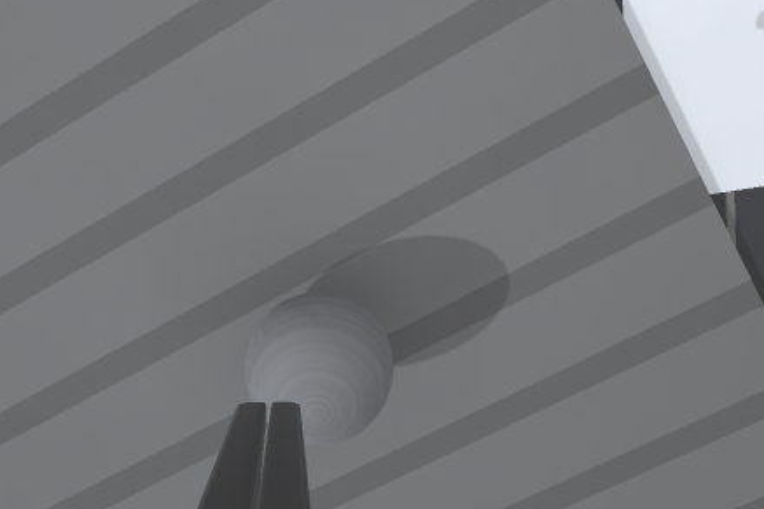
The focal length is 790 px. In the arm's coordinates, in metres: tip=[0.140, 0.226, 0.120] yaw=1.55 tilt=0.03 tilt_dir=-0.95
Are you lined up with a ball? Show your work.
Ball: at (322, 364)
Going straight down, the gripper lands at: (303, 187)
Offset right in the image ≈ 0.006 m
Offset up in the image ≈ -0.033 m
Image right, in the arm's axes = (cos(yaw), sin(yaw)) = (cos(1.55), sin(1.55)) = (0.021, 1.000)
Image up, in the arm's axes = (-sin(yaw), cos(yaw)) = (-1.000, 0.021)
Move = offset right · image right + offset up · image up = 0.006 · (0.021, 1.000) + (-0.033) · (-1.000, 0.021) = (0.033, 0.005) m
New position = tip + move = (0.140, 0.226) + (0.033, 0.005) = (0.173, 0.231) m
Length of the move = √(0.033² + 0.005²) = 0.033 m
Lined up (within 0.02 m)? 0.033 ≥ 0.02, so no
